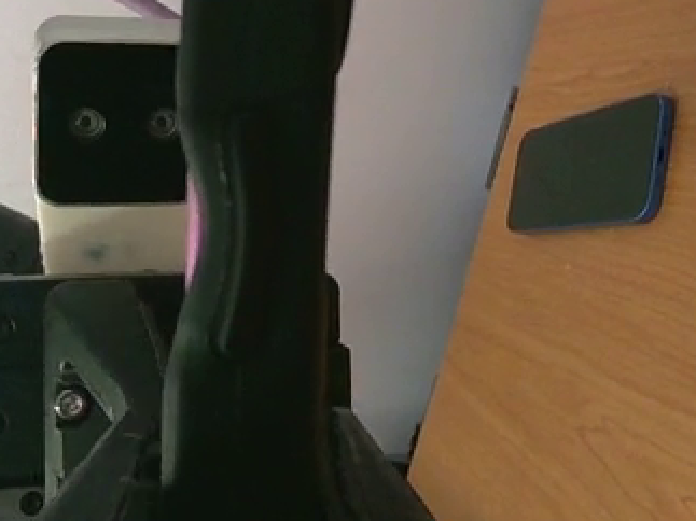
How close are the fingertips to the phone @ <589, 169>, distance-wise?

44.7 centimeters

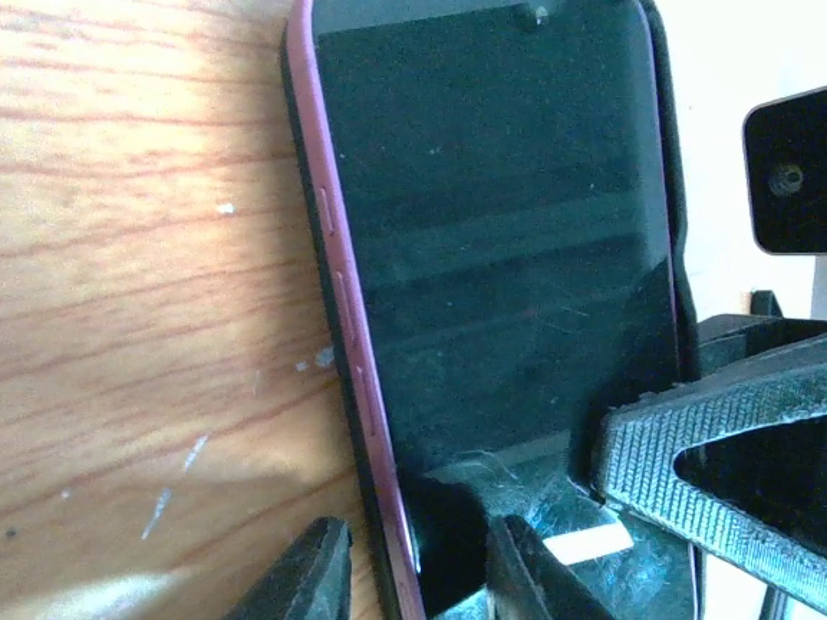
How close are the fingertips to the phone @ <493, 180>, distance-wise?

6.4 centimeters

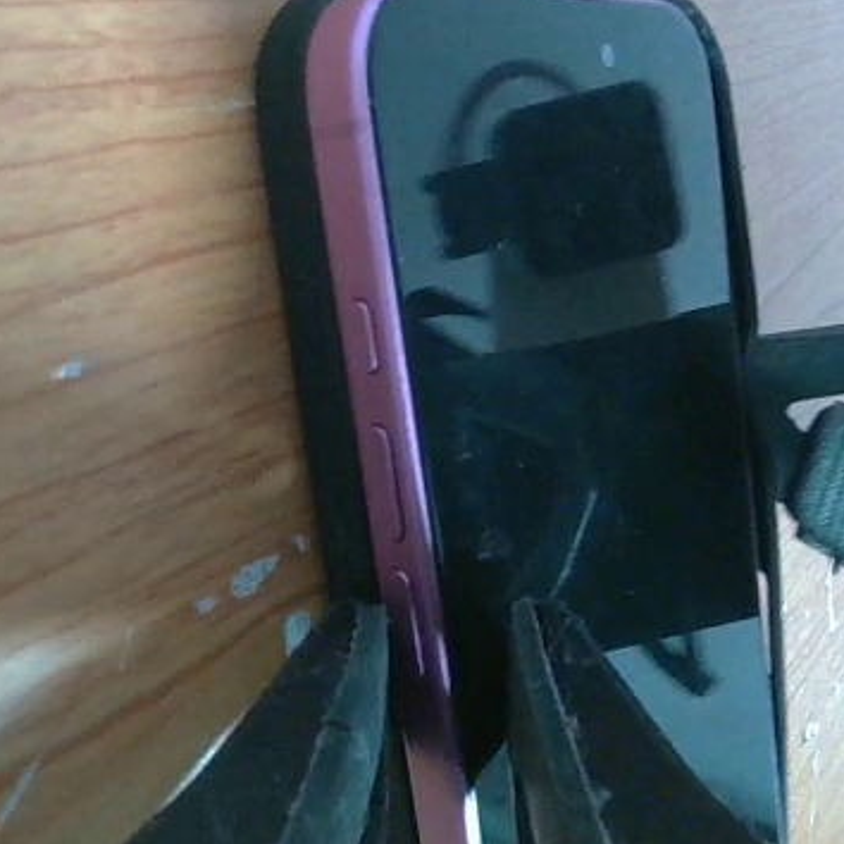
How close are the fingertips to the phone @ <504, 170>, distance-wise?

5.0 centimeters

